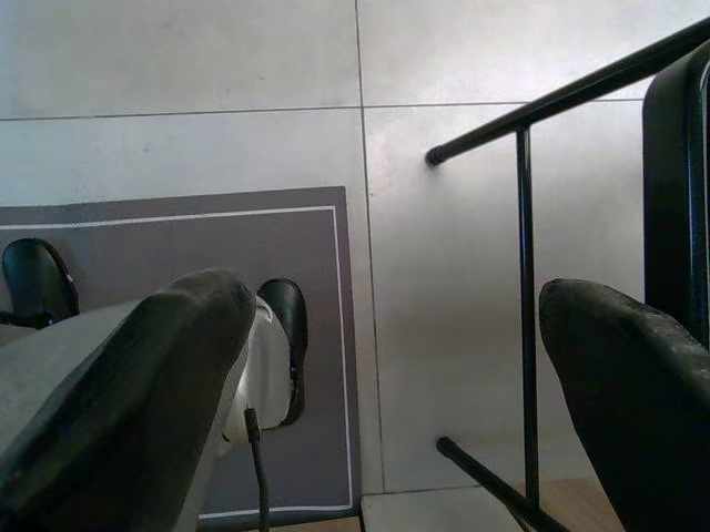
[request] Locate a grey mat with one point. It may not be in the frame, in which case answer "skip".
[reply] 168,267
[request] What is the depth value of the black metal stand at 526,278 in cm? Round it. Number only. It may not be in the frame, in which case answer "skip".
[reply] 47
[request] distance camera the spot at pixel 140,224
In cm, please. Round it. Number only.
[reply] 63
